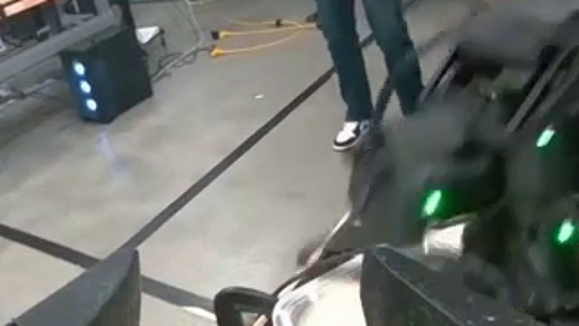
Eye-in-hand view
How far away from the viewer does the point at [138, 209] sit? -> About 273.0 cm from the camera.
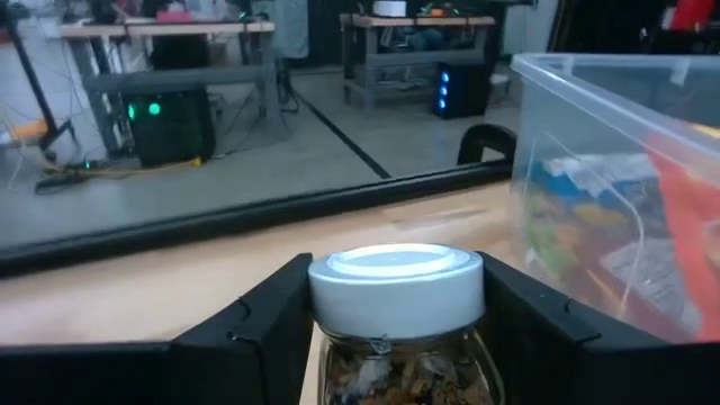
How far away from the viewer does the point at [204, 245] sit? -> About 31.2 cm from the camera.
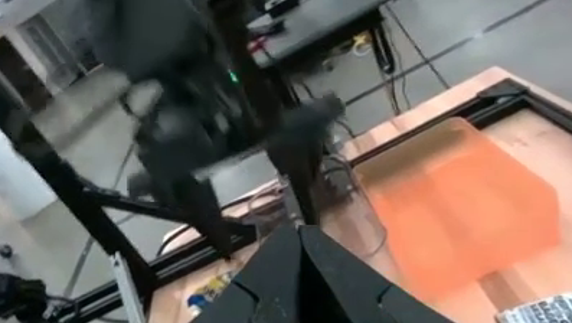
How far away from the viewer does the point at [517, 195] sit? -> About 64.1 cm from the camera.
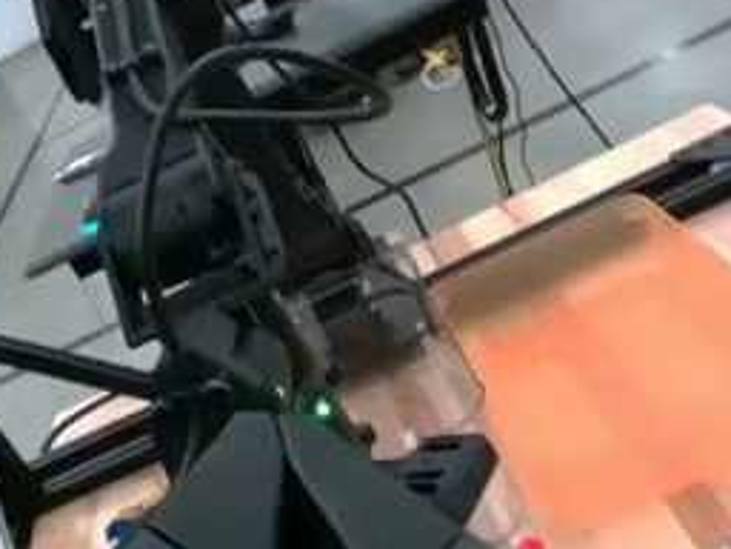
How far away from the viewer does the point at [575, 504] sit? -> About 62.6 cm from the camera.
